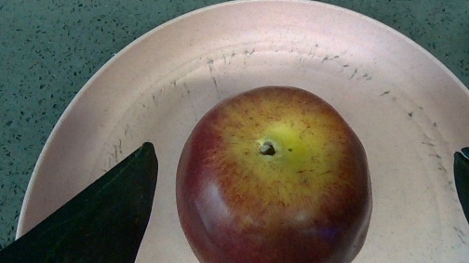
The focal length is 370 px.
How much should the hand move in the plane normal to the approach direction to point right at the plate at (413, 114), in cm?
right: 7.2 cm and down: 5.1 cm
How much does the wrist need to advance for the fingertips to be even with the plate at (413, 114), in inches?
~3.7 in
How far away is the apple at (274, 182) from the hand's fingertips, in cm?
~1.8 cm
